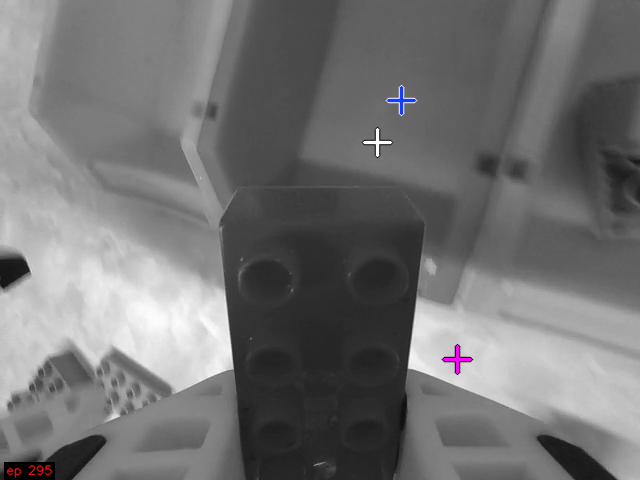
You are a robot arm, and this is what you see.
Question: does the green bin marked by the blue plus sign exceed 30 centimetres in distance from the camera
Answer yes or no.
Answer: no

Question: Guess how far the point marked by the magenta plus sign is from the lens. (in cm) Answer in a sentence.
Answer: The distance from the camera to the point marked by the magenta plus sign is 20.5 centimetres.

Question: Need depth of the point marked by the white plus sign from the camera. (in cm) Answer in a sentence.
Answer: The point marked by the white plus sign sits 21.8 centimetres from the camera.

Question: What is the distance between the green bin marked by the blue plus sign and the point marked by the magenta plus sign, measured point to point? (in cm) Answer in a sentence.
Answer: The straight-line distance between the green bin marked by the blue plus sign and the point marked by the magenta plus sign is 14.1 centimetres.

